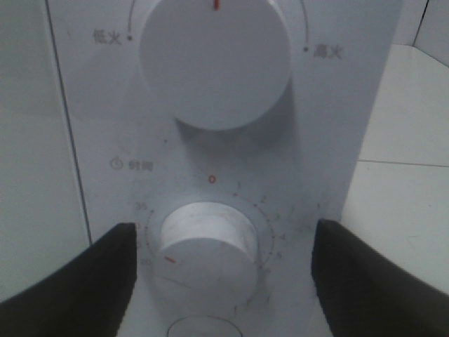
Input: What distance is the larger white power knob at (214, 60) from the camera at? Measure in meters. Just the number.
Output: 0.084
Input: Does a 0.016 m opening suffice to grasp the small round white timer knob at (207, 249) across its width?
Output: No
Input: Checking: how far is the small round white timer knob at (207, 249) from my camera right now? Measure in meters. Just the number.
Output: 0.114
